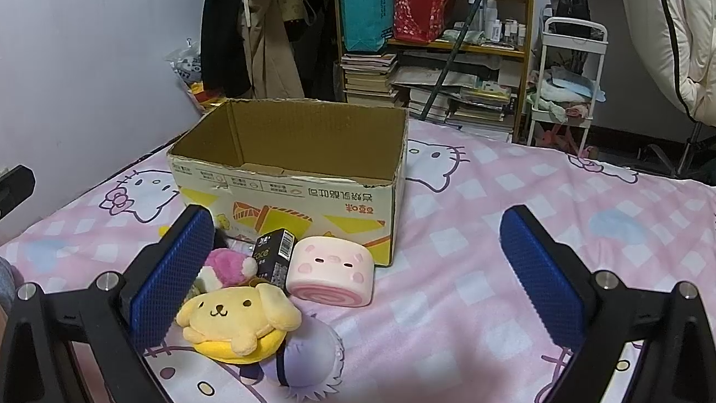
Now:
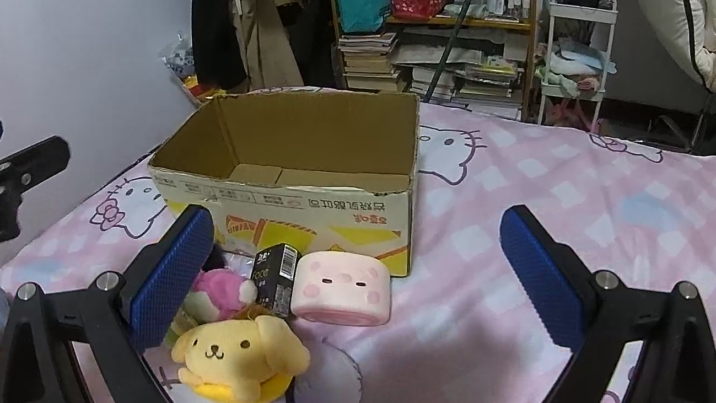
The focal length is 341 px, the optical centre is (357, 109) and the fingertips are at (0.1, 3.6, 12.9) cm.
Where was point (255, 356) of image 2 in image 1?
[255, 313]
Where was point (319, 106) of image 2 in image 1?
[320, 115]
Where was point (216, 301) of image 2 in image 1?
[220, 275]
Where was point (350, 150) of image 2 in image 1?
[346, 155]
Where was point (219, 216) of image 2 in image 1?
[226, 204]
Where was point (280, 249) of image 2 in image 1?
[279, 233]
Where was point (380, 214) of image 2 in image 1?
[368, 205]
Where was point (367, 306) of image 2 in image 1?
[352, 284]
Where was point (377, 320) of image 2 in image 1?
[360, 299]
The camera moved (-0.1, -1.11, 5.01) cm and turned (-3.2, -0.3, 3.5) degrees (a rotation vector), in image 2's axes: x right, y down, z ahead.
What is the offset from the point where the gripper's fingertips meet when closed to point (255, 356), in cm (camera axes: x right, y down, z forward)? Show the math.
In image 1: (255, 313)
Lens distortion: too large to triangulate
Depth by eye ≈ 15.4 cm
Right of the camera ≈ -5.9 cm
Down from the camera ≈ 14.4 cm
Offset = (right, down, depth) - fingertips = (-5.9, 14.4, 15.4) - (0.1, 3.6, 12.9) = (-6.0, 10.8, 2.5) cm
Is that point where the fingertips would close? no
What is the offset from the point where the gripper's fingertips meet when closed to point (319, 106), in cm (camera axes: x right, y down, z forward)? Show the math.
In image 1: (320, 115)
Lens distortion: small
With the camera's turn undone = (320, 115) rotated by (3.2, 0.3, -3.5) degrees = (322, 98)
Parallax in y = 98 - 106 = -8 px, too small to triangulate
Depth by eye ≈ 37.1 cm
Right of the camera = (x - centre x) × depth / focal length = (319 - 357) × 37.1 / 341 = -4.1 cm
Down from the camera = (y - centre y) × depth / focal length = (106 - 109) × 37.1 / 341 = -0.3 cm
Offset = (right, down, depth) - fingertips = (-4.1, -0.3, 37.1) - (0.1, 3.6, 12.9) = (-4.2, -3.9, 24.2) cm
Is that point where the fingertips would close? no
